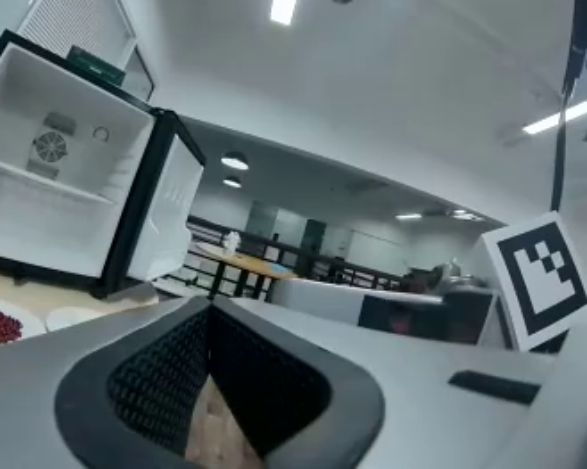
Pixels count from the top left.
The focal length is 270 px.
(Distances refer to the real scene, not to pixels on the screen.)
Operator: how far is it pixel (147,0) to pixel (395,95)
Robot: 3.201m.
Operator: Quick sanity check: pixel (147,0) more than 1m out from the camera?
Robot: Yes.
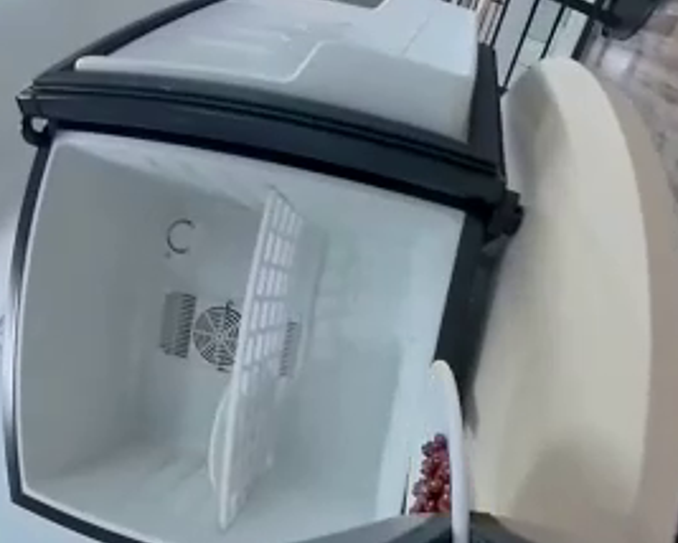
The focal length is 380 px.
Operator: how far is it pixel (133,272) to pixel (636,209)
Robot: 0.598m.
Operator: Quick sanity check: pixel (173,341) more than 0.3m out from the camera?
Robot: Yes.
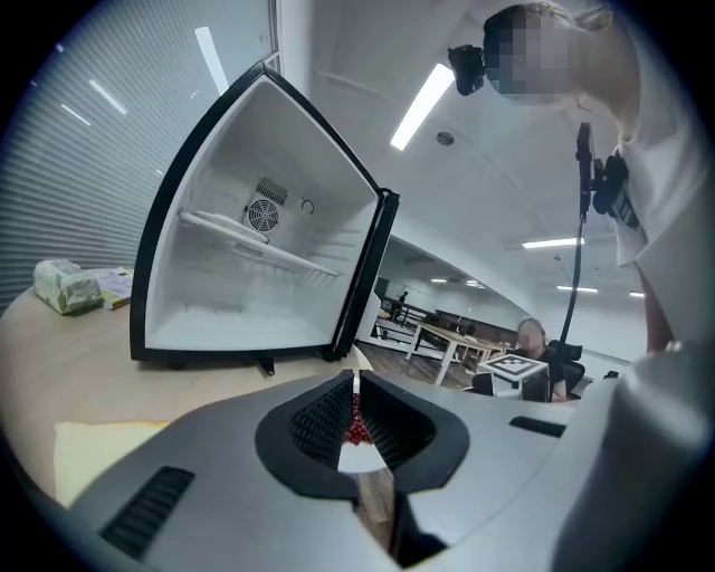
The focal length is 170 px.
Operator: how far is it pixel (440,297) to pixel (448,246)
Robot: 2.035m.
Operator: Quick sanity check: pixel (344,418) more than 0.036m out from the camera?
Robot: Yes.
